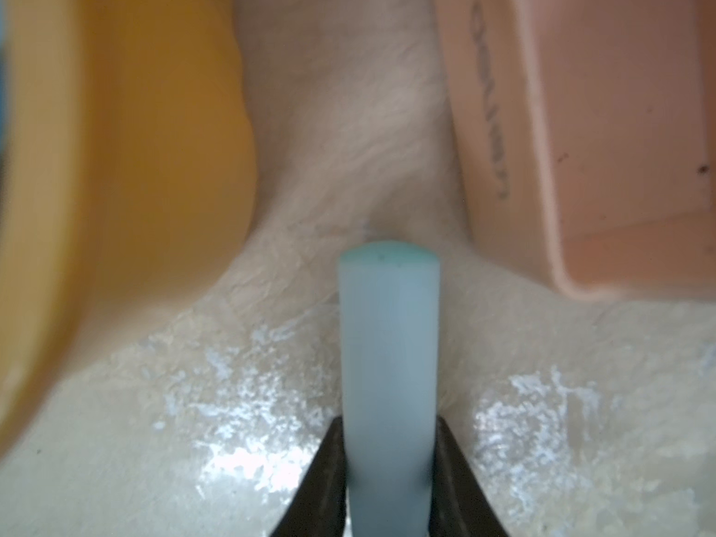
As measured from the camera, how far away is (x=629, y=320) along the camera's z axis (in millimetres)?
86

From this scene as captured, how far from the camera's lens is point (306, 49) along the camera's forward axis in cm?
8.6

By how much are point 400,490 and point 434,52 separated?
10.5 centimetres

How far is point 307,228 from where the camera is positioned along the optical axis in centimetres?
9.3

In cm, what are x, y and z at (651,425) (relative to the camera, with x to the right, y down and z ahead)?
(9.2, 4.6, 8.9)

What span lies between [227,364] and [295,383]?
22 millimetres

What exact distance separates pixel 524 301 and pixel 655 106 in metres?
0.057

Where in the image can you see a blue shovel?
(389, 326)

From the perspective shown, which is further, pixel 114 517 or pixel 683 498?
pixel 114 517

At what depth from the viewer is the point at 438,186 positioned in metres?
0.087

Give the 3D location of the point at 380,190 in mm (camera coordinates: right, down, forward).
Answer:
(7, -21, 89)

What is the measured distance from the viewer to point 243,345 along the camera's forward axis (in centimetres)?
10.0

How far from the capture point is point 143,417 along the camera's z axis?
10.6 cm

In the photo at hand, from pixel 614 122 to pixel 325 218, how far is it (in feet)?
0.263

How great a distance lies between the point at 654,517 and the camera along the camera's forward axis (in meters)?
0.093

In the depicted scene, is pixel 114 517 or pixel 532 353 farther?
pixel 114 517

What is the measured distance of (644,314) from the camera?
86 millimetres
